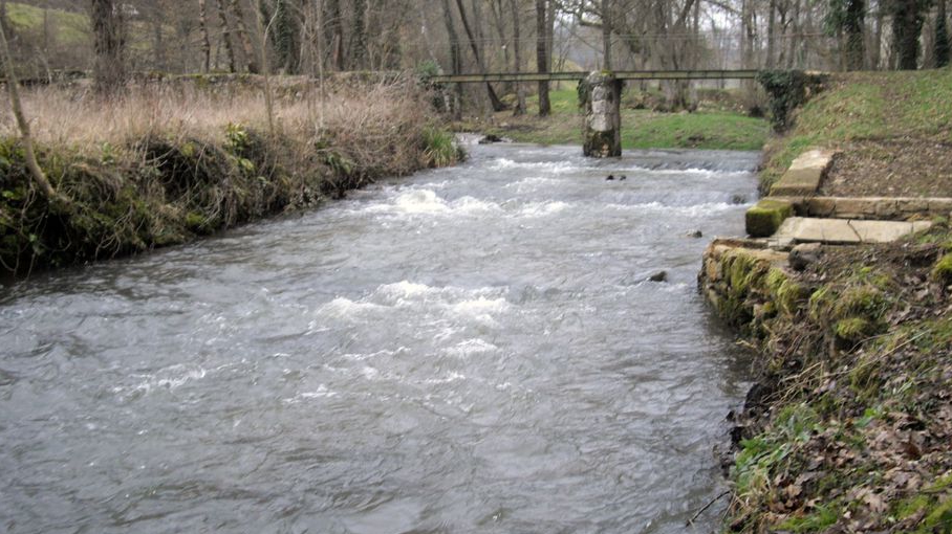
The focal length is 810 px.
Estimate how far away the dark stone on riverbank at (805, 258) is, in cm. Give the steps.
Edges: (788, 256), (820, 256)
True size ≈ 27.4 cm
Size in pixels = 820 − 788 = 32 px
Depth = focal length × true size / size in pixels = 810 × 27.4 / 32 = 693.6 cm
